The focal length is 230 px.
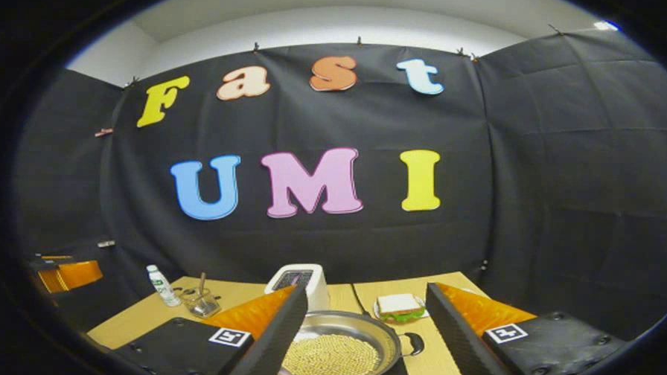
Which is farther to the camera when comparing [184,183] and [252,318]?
[184,183]

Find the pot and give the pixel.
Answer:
(340, 356)

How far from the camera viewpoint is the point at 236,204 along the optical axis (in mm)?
907

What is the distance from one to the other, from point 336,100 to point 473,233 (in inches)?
35.32

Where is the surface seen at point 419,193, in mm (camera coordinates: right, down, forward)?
(343, 24, 861)

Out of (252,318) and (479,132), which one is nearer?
(252,318)

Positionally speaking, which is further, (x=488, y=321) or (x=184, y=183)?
(x=184, y=183)

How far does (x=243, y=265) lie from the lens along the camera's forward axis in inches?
36.12

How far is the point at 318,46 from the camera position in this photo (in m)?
0.85

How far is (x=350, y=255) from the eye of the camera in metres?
0.88

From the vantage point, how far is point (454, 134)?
0.86m

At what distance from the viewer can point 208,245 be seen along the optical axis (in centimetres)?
91.1

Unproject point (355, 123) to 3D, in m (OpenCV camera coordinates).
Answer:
(0.080, -0.292, 0.861)

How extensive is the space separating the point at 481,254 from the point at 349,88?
3.520 ft

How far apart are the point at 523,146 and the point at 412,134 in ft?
1.70

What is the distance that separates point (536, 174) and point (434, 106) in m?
0.56

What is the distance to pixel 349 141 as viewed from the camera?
2.832ft

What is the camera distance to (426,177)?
0.86 meters
